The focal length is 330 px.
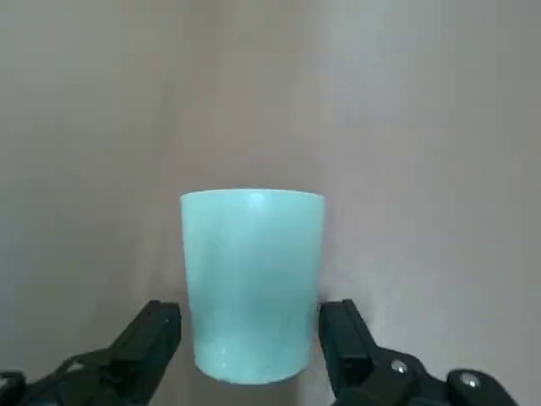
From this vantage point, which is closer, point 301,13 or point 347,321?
point 347,321

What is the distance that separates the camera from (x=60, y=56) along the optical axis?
0.242 m

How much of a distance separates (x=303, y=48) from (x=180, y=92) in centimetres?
9.3

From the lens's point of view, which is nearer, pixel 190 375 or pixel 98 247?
pixel 190 375

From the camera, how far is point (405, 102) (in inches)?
8.54

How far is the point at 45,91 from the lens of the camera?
0.235 m

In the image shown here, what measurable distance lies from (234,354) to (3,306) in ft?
0.526

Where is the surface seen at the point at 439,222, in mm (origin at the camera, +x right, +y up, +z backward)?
(100, -9, -197)

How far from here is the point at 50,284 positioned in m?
0.201

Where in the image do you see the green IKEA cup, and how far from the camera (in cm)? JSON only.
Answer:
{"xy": [250, 284], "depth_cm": 13.8}

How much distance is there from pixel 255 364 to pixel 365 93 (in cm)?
18.0

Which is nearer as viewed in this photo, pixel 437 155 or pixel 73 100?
pixel 437 155

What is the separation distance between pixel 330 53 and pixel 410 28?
61 mm

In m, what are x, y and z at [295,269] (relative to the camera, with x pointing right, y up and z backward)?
(0.010, -0.027, -0.143)

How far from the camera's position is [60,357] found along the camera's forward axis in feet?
0.623

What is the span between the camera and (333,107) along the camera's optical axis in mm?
219

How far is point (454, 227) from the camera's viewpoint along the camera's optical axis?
195mm

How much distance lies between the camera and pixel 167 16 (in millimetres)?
246
